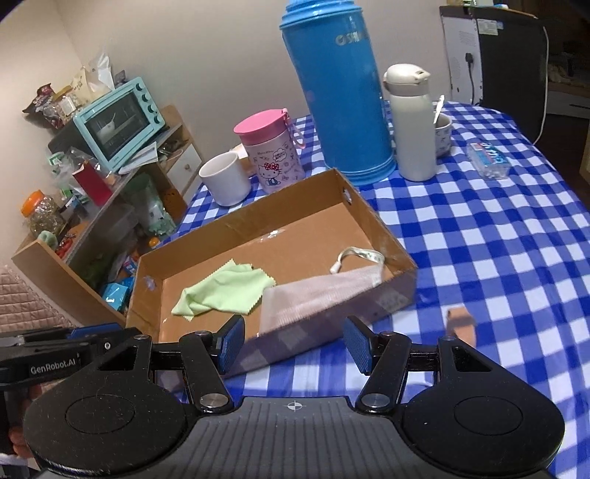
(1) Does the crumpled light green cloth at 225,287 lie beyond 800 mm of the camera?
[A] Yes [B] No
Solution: [B] No
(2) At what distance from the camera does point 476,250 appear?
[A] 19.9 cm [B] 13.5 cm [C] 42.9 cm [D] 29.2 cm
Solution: [D] 29.2 cm
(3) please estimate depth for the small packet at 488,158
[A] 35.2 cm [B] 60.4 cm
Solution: [A] 35.2 cm
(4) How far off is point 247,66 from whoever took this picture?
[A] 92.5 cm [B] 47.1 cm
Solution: [A] 92.5 cm
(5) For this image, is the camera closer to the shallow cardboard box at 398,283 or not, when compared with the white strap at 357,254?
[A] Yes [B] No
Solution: [A] Yes
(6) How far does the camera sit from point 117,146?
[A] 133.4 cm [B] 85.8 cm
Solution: [B] 85.8 cm
